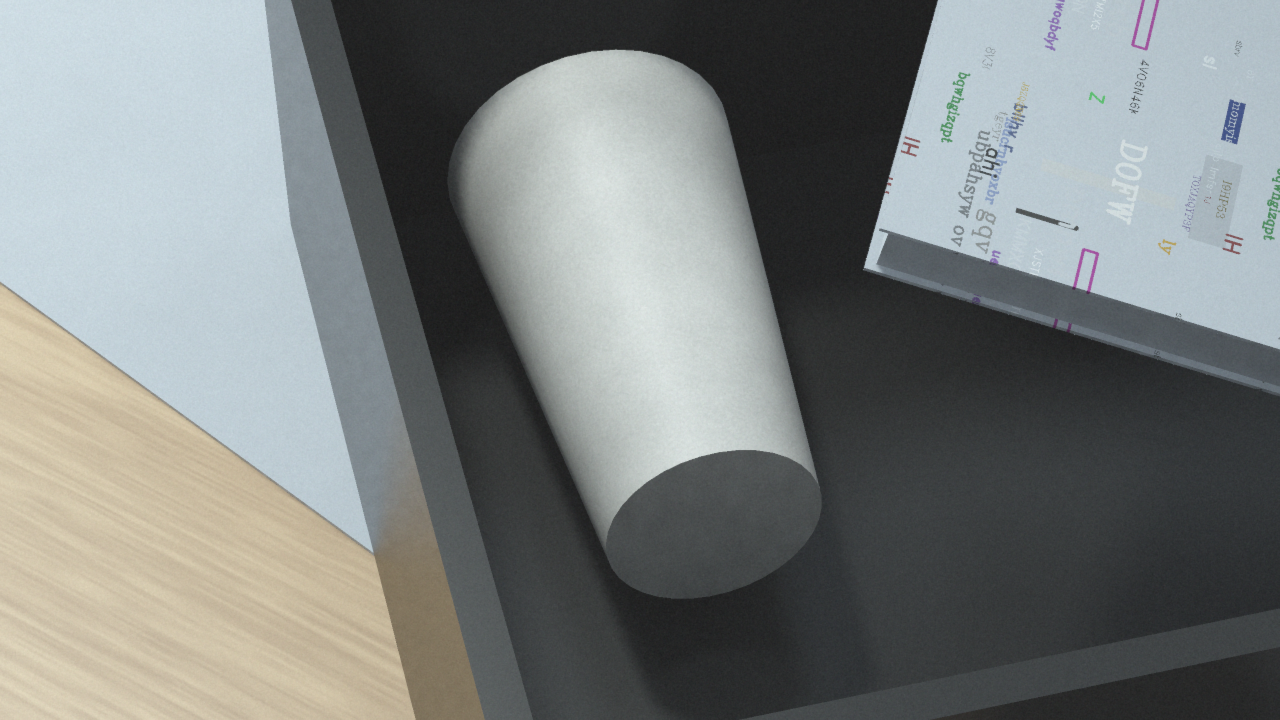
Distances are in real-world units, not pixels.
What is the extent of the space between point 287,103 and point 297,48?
0.057 metres

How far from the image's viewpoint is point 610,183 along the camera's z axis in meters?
0.724

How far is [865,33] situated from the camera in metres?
0.797

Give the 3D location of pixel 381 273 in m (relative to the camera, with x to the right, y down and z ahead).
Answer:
(-0.048, -0.016, 0.630)

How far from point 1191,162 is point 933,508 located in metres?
0.121

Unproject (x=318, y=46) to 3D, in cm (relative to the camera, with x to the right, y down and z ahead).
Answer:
(-6.4, -6.2, 67.2)

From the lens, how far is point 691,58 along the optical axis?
31.08 inches

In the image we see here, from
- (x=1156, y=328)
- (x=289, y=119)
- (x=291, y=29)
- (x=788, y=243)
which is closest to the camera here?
(x=1156, y=328)

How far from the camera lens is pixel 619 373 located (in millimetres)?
697

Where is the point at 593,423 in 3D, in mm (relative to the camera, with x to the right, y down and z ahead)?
(-10, 13, 697)

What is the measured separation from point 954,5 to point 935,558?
5.22 inches

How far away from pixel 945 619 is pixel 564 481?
91 millimetres

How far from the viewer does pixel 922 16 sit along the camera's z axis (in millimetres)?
798

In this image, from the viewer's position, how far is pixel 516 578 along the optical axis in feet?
2.396

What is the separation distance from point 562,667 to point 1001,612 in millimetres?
95

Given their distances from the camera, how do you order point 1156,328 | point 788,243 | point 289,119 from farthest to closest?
point 788,243
point 289,119
point 1156,328

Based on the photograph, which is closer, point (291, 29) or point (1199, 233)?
point (1199, 233)

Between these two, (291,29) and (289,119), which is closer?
(291,29)

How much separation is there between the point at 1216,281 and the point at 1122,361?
13.1 centimetres

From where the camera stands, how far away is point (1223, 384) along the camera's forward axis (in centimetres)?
76.7

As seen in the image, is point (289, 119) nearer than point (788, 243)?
Yes

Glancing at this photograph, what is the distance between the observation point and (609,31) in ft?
2.549

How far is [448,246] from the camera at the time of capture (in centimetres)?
79.8
